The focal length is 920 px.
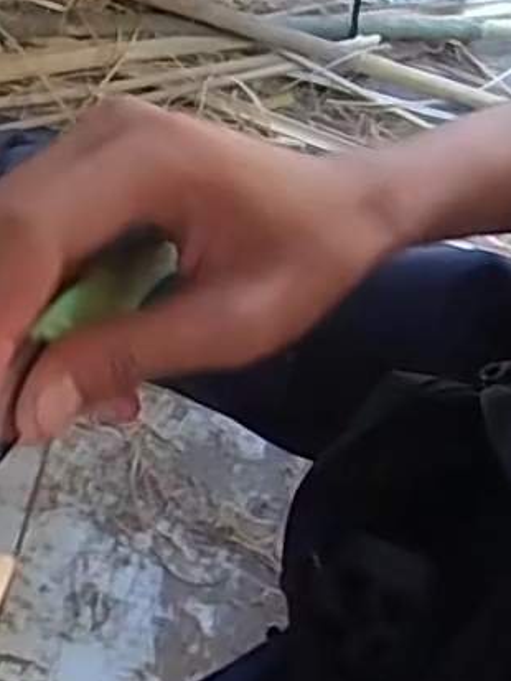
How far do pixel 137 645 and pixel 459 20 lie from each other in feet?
2.547

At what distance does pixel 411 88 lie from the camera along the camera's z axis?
40.51 inches

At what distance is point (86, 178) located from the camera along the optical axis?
0.226 metres

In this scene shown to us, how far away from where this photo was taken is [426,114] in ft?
3.397

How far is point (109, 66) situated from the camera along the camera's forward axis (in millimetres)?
1022

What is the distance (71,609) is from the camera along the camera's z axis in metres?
0.986

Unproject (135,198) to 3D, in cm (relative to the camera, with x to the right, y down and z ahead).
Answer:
(-3.1, -3.7, 23.4)

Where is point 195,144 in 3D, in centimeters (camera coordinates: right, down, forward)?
(-1.6, -5.3, 24.1)

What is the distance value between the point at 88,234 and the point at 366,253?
106 millimetres

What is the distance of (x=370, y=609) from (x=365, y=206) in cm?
24.1

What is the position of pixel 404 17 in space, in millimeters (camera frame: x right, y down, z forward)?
(180, -386, 1054)

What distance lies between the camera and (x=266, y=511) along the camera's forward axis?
991mm

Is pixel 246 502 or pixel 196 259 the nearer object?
pixel 196 259

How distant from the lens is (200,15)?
3.353ft

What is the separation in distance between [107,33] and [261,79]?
0.613 ft

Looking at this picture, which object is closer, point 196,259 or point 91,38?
point 196,259

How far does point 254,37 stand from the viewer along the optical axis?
1.017m

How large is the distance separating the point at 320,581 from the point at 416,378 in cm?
11.0

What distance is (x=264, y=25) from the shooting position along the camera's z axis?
101.5 cm

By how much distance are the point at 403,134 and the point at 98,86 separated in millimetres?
358
